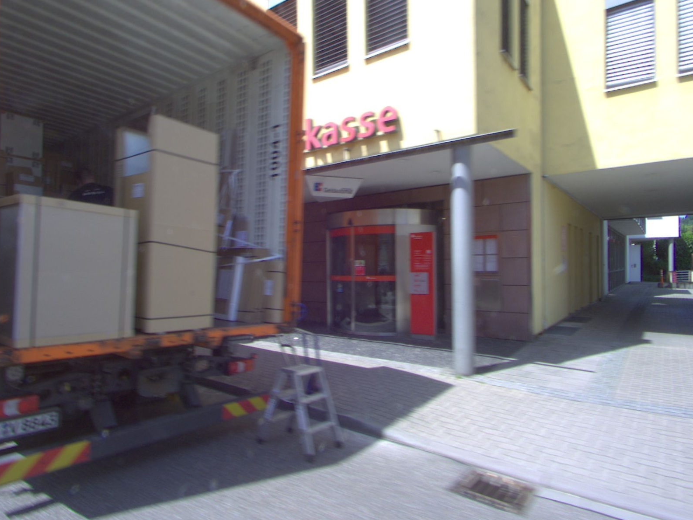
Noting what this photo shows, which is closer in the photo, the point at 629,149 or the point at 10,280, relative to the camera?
the point at 10,280

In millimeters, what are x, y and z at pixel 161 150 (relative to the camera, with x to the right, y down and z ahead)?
(-1417, -808, 3238)

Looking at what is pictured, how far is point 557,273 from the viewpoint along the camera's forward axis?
9.85 metres

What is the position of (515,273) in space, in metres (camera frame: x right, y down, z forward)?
(3.17, 0.25, 8.25)

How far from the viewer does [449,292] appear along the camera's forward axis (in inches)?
354

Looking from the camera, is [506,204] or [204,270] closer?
[204,270]

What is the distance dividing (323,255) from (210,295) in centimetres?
740

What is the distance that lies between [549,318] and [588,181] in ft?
9.77

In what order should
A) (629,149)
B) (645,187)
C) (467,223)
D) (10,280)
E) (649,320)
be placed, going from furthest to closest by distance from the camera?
(649,320), (645,187), (629,149), (467,223), (10,280)

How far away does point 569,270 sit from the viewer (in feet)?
36.8

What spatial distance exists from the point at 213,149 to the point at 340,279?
5.93 metres

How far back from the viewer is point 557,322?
981 centimetres

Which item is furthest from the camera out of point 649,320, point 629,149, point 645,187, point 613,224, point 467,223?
point 613,224

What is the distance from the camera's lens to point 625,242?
2938cm

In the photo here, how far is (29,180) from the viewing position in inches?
224

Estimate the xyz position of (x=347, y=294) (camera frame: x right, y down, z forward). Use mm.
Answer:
(11, 865, 11082)

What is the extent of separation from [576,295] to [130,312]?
12371 mm

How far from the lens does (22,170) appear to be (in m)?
5.71

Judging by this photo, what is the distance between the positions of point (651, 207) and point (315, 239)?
36.2 feet

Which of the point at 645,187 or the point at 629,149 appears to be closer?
the point at 629,149

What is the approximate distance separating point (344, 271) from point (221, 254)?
656cm

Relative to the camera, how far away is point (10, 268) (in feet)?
9.91

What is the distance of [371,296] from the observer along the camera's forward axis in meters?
11.4
